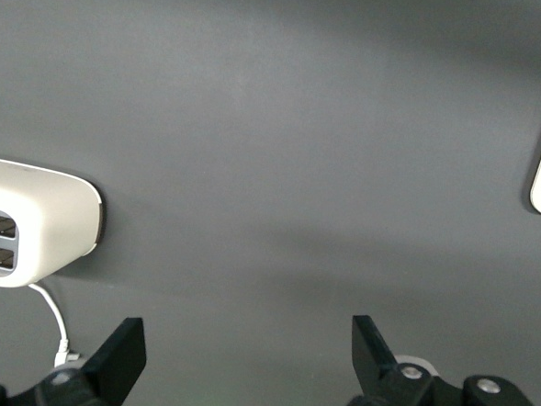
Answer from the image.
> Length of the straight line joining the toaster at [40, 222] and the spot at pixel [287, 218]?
34.2 centimetres
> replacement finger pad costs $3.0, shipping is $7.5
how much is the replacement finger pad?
$3.0
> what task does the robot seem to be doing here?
Unclear, maybe a toaster-related task
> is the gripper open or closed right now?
The gripper is open, with its fingers spread apart.
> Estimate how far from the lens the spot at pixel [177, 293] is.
61.3 centimetres
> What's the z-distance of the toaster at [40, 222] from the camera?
43.5 centimetres
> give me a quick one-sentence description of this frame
A mostly bare grey surface with a white slotted appliance that looks like a toaster and its white cord on the left, bits of other white objects on the right, and black gripper fingers at the bottom.
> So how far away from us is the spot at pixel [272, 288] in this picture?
60.5 centimetres
